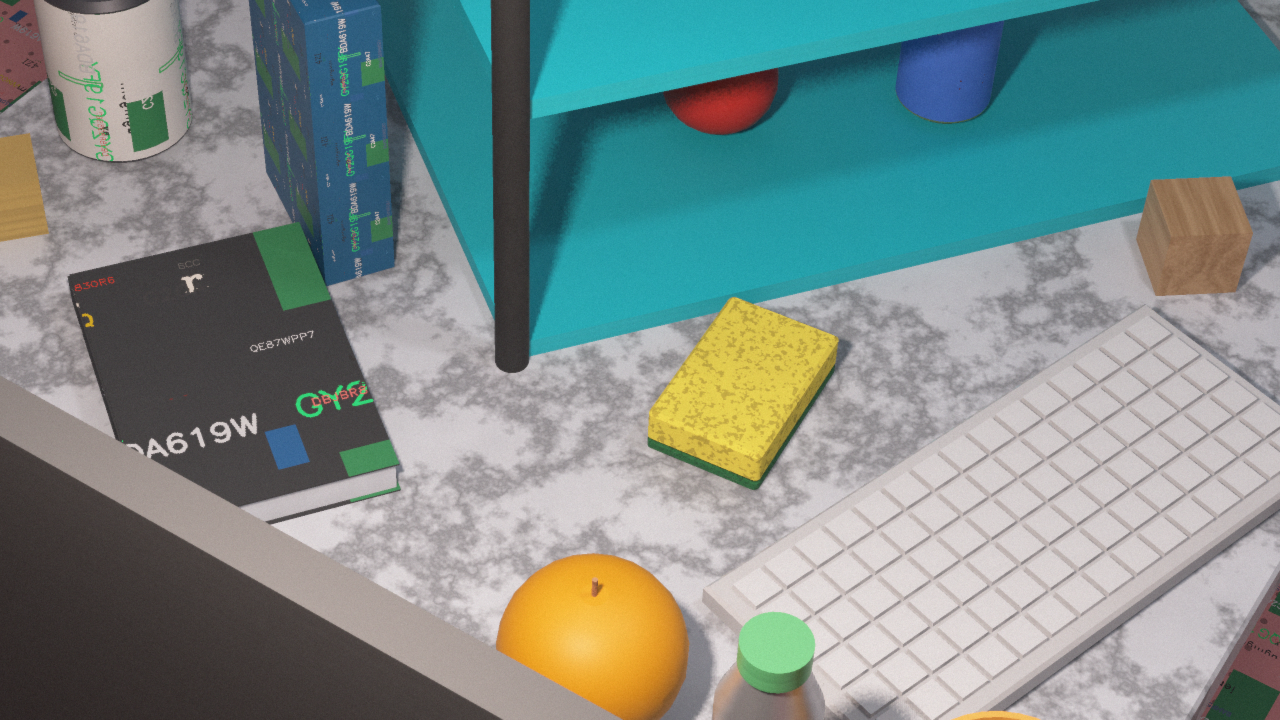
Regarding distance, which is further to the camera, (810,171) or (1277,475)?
(810,171)

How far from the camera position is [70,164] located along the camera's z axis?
132.9 centimetres

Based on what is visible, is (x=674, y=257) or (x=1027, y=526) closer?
(x=1027, y=526)

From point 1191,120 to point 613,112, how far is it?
12.69 inches

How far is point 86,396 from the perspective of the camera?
3.981 ft

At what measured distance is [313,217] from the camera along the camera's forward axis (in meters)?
1.250

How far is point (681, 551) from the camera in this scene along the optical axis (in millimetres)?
1159

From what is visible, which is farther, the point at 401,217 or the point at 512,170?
the point at 401,217

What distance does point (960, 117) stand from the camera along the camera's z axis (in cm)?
135.3

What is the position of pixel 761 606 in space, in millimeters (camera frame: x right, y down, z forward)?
(55, 112, 1120)

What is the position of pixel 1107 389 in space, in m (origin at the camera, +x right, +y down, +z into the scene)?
(0.232, 0.015, 1.219)

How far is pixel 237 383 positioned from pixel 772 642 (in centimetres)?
35.7

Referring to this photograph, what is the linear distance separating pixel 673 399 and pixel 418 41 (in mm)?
318

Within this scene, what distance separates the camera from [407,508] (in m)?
1.171

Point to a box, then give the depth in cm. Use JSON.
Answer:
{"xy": [327, 127], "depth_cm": 119.6}

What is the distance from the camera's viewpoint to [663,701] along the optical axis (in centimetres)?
104.9

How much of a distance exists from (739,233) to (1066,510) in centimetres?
24.2

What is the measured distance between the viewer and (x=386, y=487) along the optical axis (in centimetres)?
117.6

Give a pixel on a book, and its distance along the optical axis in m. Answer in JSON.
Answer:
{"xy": [237, 374], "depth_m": 1.200}
